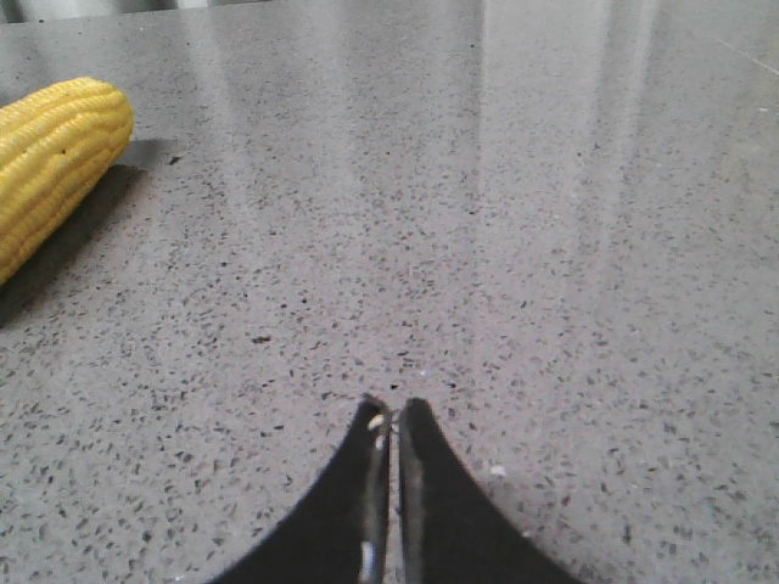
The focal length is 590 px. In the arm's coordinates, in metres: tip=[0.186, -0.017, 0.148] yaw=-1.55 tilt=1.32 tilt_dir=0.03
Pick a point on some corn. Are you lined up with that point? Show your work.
Corn: pixel (55, 151)
Spot straight below the gripper: (408, 547)
Offset right in the image ≈ -0.135 m
Offset up in the image ≈ 0.155 m
Image right, in the arm's axes = (cos(yaw), sin(yaw)) = (cos(-1.55), sin(-1.55)) = (0.021, -1.000)
Image up, in the arm's axes = (-sin(yaw), cos(yaw)) = (1.000, 0.021)
Move = offset right × image right + offset up × image up = -0.135 × (0.021, -1.000) + 0.155 × (1.000, 0.021) = (0.152, 0.138) m
Goal = tip + move = (0.186, -0.017) + (0.152, 0.138) = (0.338, 0.121) m
Length of the move = √(0.152² + 0.138²) = 0.205 m
Lined up (within 0.02 m)? 0.205 ≥ 0.02, so no
